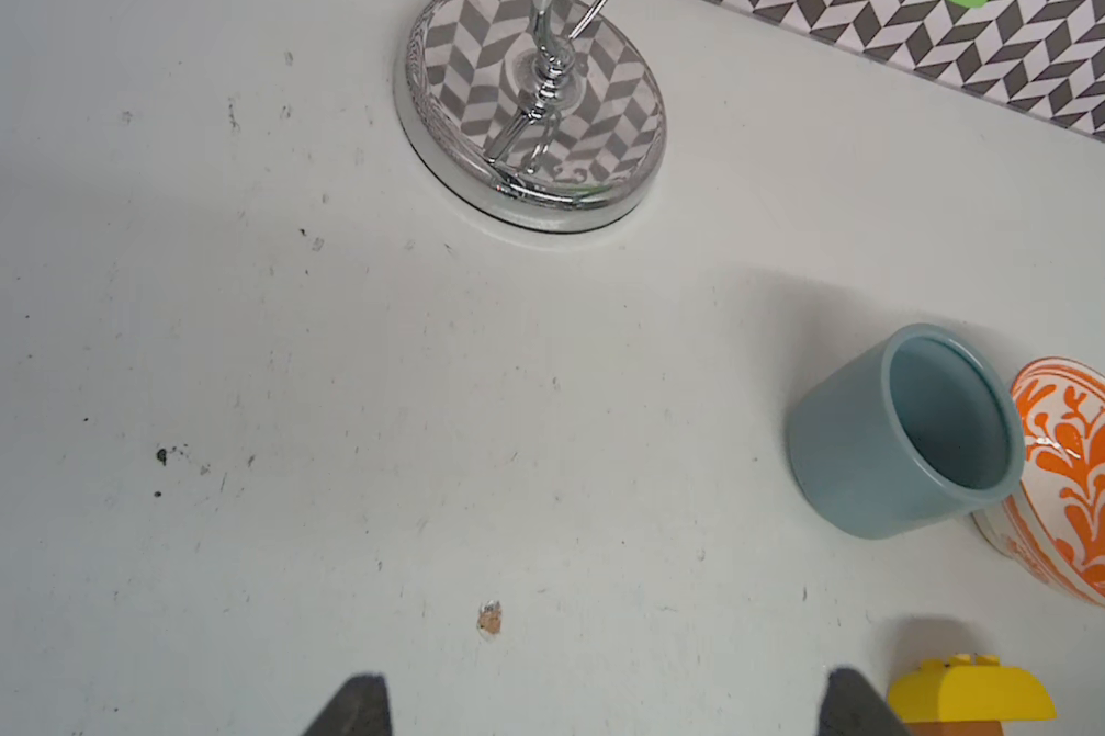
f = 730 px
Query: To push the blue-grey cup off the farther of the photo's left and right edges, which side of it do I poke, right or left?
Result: Right.
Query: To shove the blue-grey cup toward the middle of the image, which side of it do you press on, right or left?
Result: Right.
